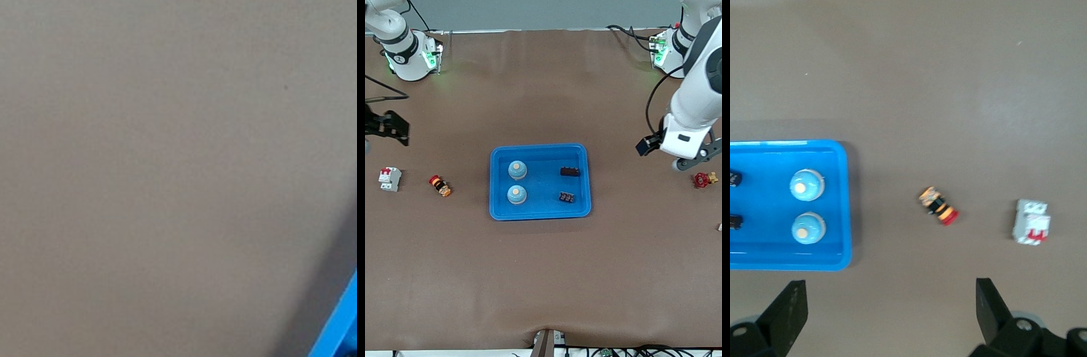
how far is it the point at <307, 275> to the point at <46, 209>
[A] 0.188 m
[B] 0.111 m
Answer: [A] 0.188 m
how far is it the point at <275, 79> to the point at <127, 325>
[A] 0.200 m
[B] 0.437 m
Answer: [A] 0.200 m
how far is it the point at <206, 293> to the point at <21, 226>
[A] 0.140 m
[B] 0.248 m
[C] 0.437 m
[D] 0.772 m
Answer: [A] 0.140 m
i need the depth for the point at <127, 325>
[A] 0.847 m
[B] 0.469 m
Answer: [B] 0.469 m
What depth does the camera see the point at <21, 226> at?
[A] 0.973 m
[B] 4.441 m
[C] 2.079 m
[D] 0.455 m
Answer: [D] 0.455 m
